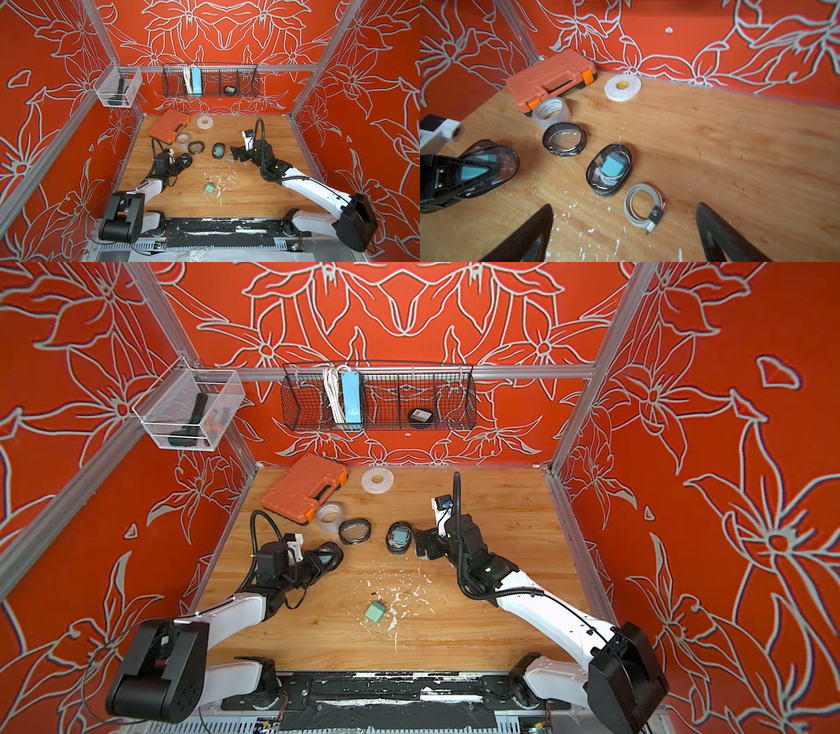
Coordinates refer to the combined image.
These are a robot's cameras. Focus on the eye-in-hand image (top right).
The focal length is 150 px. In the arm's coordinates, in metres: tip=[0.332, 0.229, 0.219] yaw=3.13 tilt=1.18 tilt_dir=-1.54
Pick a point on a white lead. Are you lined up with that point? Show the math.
White lead: pixel (608, 180)
Going straight down, the gripper lands at: (640, 243)
Offset right in the picture ≈ -0.055 m
Offset up in the picture ≈ 0.090 m
Picture right, in the arm's axes = (cos(yaw), sin(yaw)) = (cos(3.13), sin(3.13)) = (-1.000, 0.012)
Picture up, in the arm's axes = (-sin(yaw), cos(yaw)) = (-0.012, -1.000)
Move = offset right * picture right + offset up * picture up = -0.055 * (-1.000, 0.012) + 0.090 * (-0.012, -1.000) = (0.054, -0.091) m
Target = tip + move = (0.332, 0.229) + (0.054, -0.091) = (0.386, 0.138) m
Distance to move = sqrt(0.054^2 + (-0.091)^2) = 0.106 m
Lined up (within 0.02 m)? 0.106 >= 0.02, so no
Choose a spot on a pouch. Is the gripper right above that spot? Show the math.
Pouch: pixel (509, 162)
Going straight down, the gripper lands at: (640, 243)
Offset right in the picture ≈ -0.247 m
Offset up in the picture ≈ 0.116 m
Picture right, in the arm's axes = (cos(yaw), sin(yaw)) = (cos(3.13), sin(3.13)) = (-1.000, 0.012)
Picture up, in the arm's axes = (-sin(yaw), cos(yaw)) = (-0.012, -1.000)
Move = offset right * picture right + offset up * picture up = -0.247 * (-1.000, 0.012) + 0.116 * (-0.012, -1.000) = (0.246, -0.119) m
Target = tip + move = (0.332, 0.229) + (0.246, -0.119) = (0.578, 0.110) m
Distance to move = sqrt(0.246^2 + (-0.119)^2) = 0.273 m
Lined up (within 0.02 m)? 0.273 >= 0.02, so no
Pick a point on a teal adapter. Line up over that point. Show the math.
Teal adapter: pixel (487, 157)
Going straight down, the gripper lands at: (640, 243)
Offset right in the picture ≈ -0.267 m
Offset up in the picture ≈ 0.111 m
Picture right, in the arm's axes = (cos(yaw), sin(yaw)) = (cos(3.13), sin(3.13)) = (-1.000, 0.012)
Picture up, in the arm's axes = (-sin(yaw), cos(yaw)) = (-0.012, -1.000)
Move = offset right * picture right + offset up * picture up = -0.267 * (-1.000, 0.012) + 0.111 * (-0.012, -1.000) = (0.266, -0.114) m
Target = tip + move = (0.332, 0.229) + (0.266, -0.114) = (0.598, 0.115) m
Distance to move = sqrt(0.266^2 + (-0.114)^2) = 0.289 m
Already lined up (within 0.02 m)? 0.289 >= 0.02, so no
